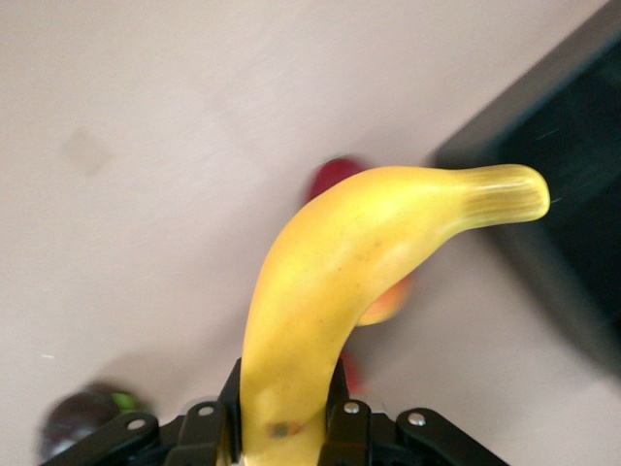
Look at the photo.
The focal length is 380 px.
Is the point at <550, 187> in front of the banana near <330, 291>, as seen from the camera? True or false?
False

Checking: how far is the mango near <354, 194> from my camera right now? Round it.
12 cm

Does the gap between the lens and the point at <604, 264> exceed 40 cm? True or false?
False

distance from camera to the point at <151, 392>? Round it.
31 cm

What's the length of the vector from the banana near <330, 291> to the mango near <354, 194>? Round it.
3 cm

